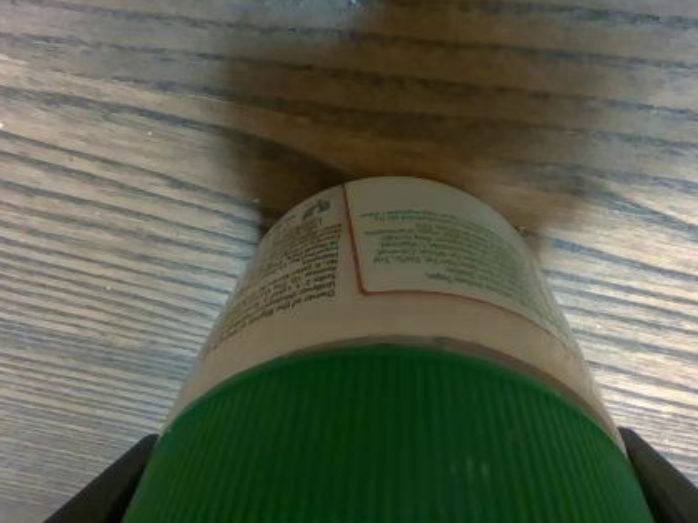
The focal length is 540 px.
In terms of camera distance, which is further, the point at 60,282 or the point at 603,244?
the point at 60,282

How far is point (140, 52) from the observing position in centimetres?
10.7

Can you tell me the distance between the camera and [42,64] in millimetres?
111

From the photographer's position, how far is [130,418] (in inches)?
6.53

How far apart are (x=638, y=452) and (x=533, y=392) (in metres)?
0.023

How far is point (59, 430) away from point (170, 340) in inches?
2.44

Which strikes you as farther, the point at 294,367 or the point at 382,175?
the point at 382,175

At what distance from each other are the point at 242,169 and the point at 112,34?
3.5 cm

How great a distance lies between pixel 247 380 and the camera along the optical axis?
0.218 ft

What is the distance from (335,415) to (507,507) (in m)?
0.019

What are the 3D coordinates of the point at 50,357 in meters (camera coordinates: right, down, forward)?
(-0.085, 0.027, 0.156)

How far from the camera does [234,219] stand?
12.4 cm

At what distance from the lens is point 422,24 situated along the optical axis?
0.097 m

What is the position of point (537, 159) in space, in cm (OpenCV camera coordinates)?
(3.8, -2.0, 10.7)

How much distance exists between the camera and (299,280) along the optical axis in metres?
0.081

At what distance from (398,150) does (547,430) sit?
0.067m

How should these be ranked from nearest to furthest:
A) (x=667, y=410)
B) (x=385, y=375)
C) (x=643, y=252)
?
(x=385, y=375), (x=643, y=252), (x=667, y=410)

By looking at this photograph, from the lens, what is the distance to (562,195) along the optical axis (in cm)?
11.0

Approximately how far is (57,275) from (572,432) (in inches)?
5.04

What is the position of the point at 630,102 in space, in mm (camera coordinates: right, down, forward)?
(53, -30, 99)

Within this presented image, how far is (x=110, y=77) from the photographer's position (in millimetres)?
110

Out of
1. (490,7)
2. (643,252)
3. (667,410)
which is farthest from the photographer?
(667,410)

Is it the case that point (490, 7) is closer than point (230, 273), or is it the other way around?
point (490, 7)
